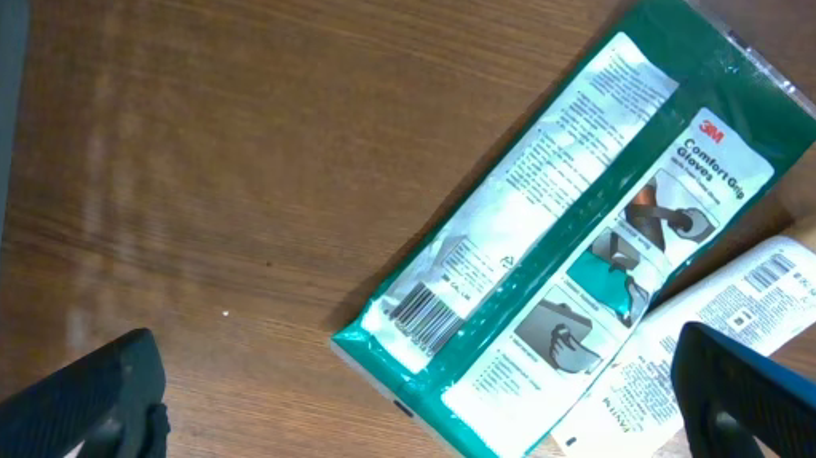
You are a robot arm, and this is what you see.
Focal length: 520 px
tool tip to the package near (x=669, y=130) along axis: 23 cm
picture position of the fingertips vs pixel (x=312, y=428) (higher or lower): higher
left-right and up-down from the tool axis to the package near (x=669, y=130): 15 cm right, 5 cm down
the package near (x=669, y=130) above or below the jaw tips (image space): above
